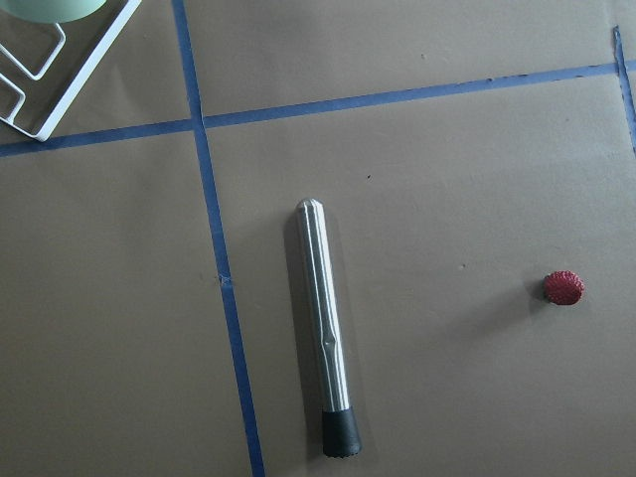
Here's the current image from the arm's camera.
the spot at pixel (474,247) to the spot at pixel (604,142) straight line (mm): 165
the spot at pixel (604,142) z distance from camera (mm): 434
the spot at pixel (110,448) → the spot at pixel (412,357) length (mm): 256
